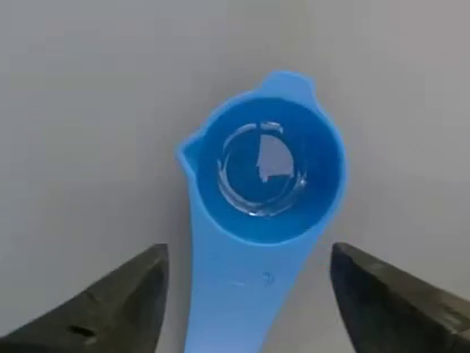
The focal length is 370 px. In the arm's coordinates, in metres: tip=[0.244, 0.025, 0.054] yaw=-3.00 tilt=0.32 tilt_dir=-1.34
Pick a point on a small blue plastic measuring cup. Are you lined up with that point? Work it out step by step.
Small blue plastic measuring cup: pixel (255, 220)
Going straight down, the gripper lands at: (253, 242)
Offset right in the picture ≈ 0.001 m
Offset up in the picture ≈ 0.008 m
Picture right, in the arm's axes = (cos(yaw), sin(yaw)) = (cos(-3.00), sin(-3.00)) = (-0.990, -0.141)
Picture up, in the arm's axes = (-sin(yaw), cos(yaw)) = (0.141, -0.990)
Move = offset right · picture right + offset up · picture up = 0.001 · (-0.990, -0.141) + 0.008 · (0.141, -0.990) = (0.000, -0.008) m
New position = tip + move = (0.244, 0.025) + (0.000, -0.008) = (0.244, 0.017) m
Distance to move = √(0.000² + (-0.008)²) = 0.008 m
Lined up (within 0.02 m)? 0.008 < 0.02, so yes
